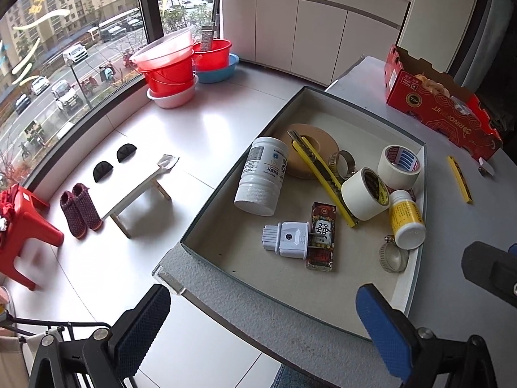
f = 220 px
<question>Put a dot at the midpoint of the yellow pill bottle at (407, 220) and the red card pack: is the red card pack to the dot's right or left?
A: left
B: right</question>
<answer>A</answer>
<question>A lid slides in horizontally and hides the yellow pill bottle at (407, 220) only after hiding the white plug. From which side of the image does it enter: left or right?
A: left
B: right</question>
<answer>A</answer>
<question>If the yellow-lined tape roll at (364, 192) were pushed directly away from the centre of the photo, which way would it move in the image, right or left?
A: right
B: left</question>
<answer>A</answer>
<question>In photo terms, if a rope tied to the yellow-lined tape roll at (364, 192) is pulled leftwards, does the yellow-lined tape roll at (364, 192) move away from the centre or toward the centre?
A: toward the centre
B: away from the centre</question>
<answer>A</answer>
